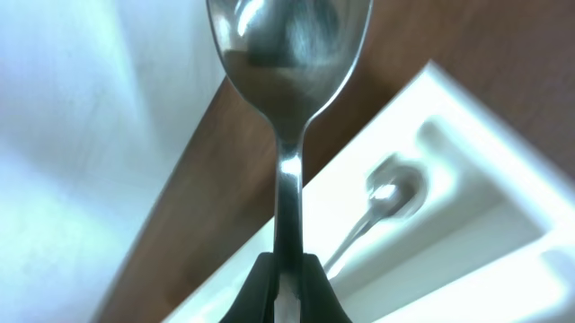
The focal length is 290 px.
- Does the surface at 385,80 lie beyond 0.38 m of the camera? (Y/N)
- N
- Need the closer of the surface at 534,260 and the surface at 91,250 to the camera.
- The surface at 534,260
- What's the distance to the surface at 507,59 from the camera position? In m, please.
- 0.193 m
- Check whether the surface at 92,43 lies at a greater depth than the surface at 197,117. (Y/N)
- N
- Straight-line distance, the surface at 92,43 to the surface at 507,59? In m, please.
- 0.269 m
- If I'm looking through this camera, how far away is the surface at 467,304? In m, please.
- 0.237 m
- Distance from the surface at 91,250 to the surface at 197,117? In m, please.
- 0.238 m
